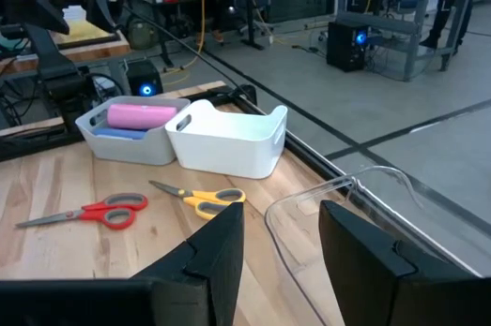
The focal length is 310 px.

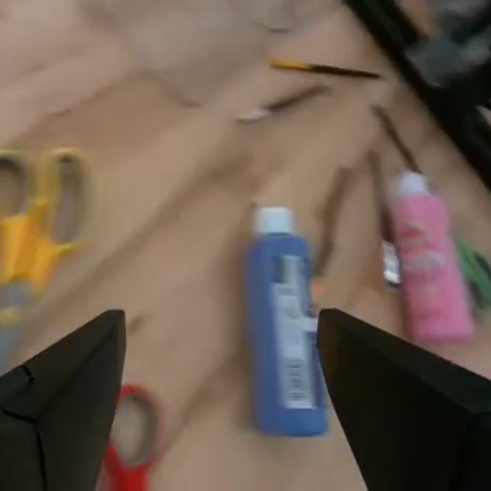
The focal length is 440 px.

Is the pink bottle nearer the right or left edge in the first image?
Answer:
left
